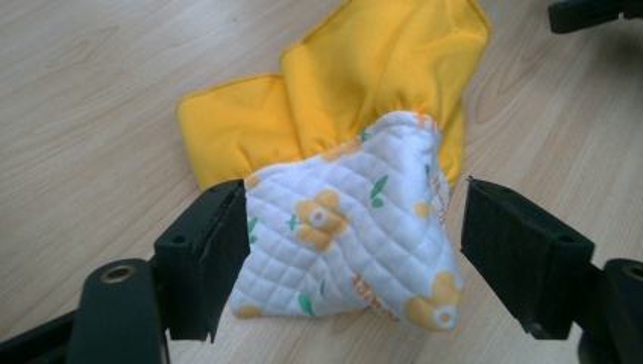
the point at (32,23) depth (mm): 264
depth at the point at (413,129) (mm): 139
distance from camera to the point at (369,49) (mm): 162
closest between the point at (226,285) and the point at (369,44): point at (226,285)
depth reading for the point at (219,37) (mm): 270
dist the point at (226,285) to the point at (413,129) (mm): 97
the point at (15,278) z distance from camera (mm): 178
